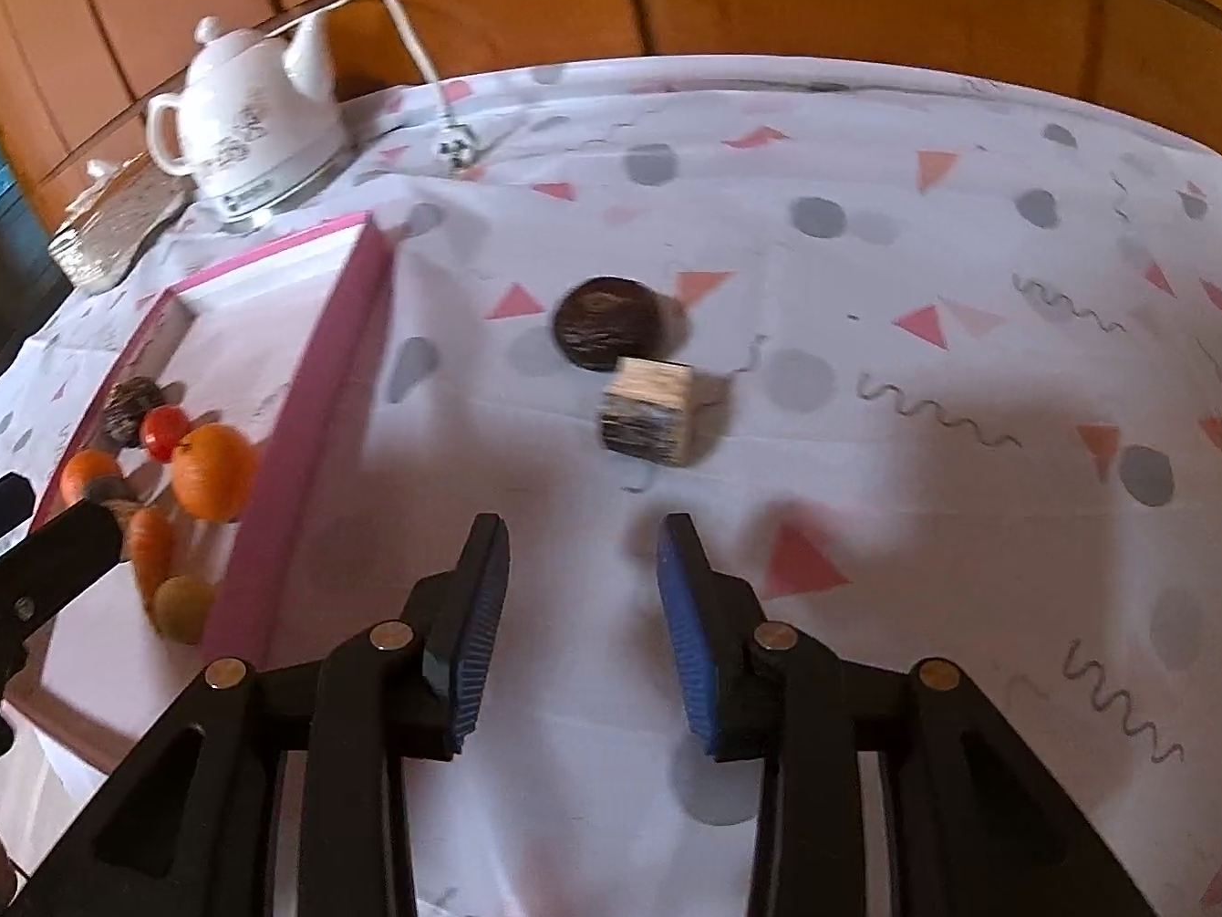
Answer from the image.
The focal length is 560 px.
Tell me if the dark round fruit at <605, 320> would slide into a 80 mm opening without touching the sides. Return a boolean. True
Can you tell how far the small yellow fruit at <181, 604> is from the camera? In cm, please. It's 15.0 cm away.
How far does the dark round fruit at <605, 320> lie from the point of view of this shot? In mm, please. I'd say 211 mm.
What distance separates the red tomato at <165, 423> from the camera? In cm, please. The depth is 21.9 cm.
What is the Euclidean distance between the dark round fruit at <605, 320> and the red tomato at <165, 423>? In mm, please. About 217 mm, straight-line.
